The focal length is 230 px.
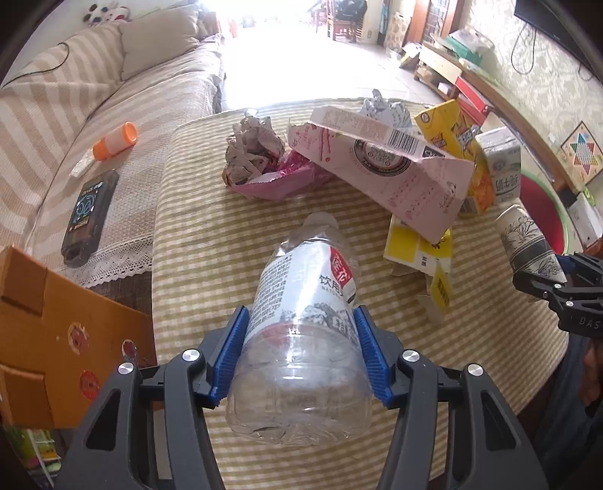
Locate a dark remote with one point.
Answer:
[89, 215]

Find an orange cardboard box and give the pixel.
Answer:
(52, 339)

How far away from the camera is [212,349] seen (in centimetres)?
8.2

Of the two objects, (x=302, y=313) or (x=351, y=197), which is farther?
(x=351, y=197)

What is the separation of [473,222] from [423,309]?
0.144 meters

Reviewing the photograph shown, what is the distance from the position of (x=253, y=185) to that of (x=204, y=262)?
0.279 feet

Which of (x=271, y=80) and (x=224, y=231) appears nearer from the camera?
(x=224, y=231)

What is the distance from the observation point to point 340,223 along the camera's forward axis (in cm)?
22.4

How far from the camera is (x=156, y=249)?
0.685 ft

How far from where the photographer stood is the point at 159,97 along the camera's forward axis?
482 mm

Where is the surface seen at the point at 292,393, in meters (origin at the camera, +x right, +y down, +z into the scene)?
(-0.003, 0.047, 0.068)

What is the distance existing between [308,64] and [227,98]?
0.805 metres

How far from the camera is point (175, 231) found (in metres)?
0.217

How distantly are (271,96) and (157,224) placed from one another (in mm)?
1267

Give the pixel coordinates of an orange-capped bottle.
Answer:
(113, 141)

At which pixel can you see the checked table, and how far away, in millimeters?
(210,234), 217 millimeters

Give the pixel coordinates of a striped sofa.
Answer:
[76, 124]

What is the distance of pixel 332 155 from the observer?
0.557 feet

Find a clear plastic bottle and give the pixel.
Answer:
[301, 331]

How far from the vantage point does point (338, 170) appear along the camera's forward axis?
0.583 feet

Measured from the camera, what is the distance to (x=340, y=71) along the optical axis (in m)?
1.346

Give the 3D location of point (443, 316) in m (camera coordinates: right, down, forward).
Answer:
(0.133, 0.059, 0.183)

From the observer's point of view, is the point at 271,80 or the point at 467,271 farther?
the point at 271,80
